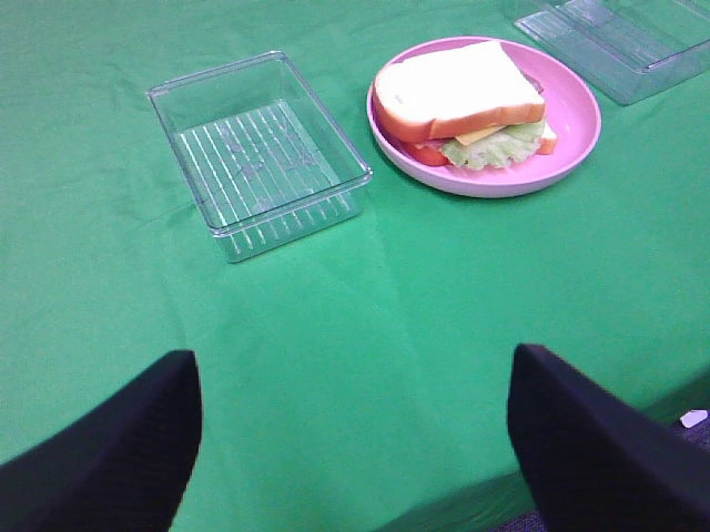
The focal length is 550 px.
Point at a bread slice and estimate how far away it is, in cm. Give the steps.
Pixel: (457, 91)
Opposite edges: (375, 106), (525, 78)
Size in the image = √((525 - 375)² + (106 - 78)²) = 153 px
Real size ≈ 13.3 cm
Distance = focal length × real size / size in the image = 550 × 13.3 / 153 = 47.8 cm
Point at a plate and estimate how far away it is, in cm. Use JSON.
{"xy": [572, 113], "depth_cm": 52.1}
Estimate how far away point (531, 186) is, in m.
0.455
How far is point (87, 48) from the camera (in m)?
0.613
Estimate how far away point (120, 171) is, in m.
0.495
